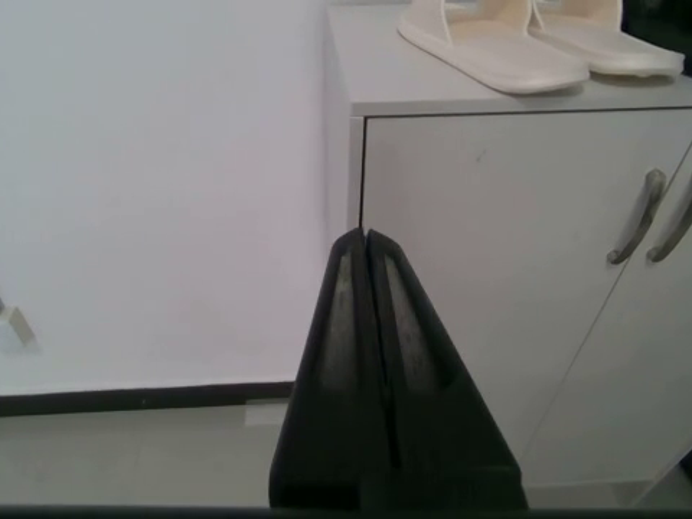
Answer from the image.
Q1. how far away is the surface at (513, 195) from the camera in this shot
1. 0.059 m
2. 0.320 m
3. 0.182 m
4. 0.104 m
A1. 2.

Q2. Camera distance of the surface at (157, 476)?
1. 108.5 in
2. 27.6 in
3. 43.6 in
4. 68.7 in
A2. 2.

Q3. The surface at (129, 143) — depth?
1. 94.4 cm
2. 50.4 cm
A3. 2.

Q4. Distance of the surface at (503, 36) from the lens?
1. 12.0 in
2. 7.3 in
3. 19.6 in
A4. 1.

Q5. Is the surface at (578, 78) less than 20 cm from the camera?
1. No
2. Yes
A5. 1.

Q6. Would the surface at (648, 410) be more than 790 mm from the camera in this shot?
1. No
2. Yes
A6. 1.

